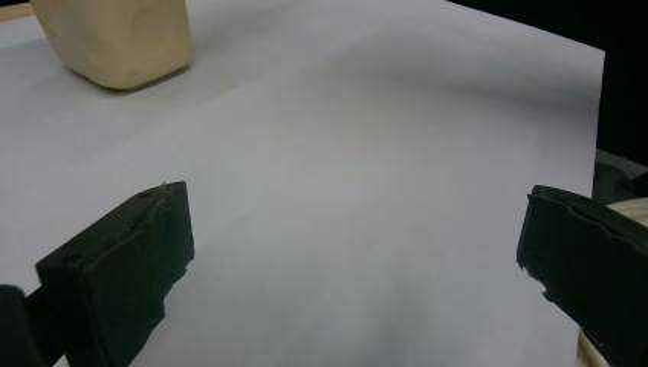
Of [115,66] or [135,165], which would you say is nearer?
[135,165]

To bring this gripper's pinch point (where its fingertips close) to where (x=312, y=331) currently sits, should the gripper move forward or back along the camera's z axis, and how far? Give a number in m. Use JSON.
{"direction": "forward", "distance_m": 0.032}

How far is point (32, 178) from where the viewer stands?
0.185 meters

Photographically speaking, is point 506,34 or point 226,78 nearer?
point 226,78

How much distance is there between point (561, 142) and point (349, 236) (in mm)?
220

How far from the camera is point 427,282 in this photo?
170mm

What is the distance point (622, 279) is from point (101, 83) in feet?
0.973

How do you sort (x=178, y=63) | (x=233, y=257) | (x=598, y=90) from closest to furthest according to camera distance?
(x=233, y=257) → (x=178, y=63) → (x=598, y=90)

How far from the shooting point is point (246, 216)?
0.606 ft

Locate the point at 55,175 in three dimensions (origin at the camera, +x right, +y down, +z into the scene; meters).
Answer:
(-0.153, -0.005, 0.188)

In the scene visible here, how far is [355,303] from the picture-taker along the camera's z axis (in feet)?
0.515

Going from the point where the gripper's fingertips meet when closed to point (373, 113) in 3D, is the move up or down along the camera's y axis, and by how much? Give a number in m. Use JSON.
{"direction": "up", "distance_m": 0.065}

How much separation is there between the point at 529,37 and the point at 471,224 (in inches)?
15.67

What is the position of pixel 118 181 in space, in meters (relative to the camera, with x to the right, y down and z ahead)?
(-0.119, -0.002, 0.190)

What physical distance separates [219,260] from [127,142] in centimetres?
11.1

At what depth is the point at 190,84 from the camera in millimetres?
270

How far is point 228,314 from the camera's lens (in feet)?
0.479

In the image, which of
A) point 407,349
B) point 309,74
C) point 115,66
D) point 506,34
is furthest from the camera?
point 506,34

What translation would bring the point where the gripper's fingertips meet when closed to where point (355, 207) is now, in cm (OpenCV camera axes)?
(0.9, 0.7, 8.6)

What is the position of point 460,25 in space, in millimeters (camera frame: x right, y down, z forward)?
(190, -221, 458)

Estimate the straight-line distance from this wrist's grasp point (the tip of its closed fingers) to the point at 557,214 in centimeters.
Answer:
5.8

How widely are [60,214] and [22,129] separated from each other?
8.6 cm

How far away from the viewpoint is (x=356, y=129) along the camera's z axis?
0.837ft

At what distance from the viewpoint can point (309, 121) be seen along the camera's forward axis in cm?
25.5

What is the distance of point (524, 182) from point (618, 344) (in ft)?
0.640

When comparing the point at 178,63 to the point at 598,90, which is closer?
the point at 178,63

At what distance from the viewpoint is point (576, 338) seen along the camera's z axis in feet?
0.520
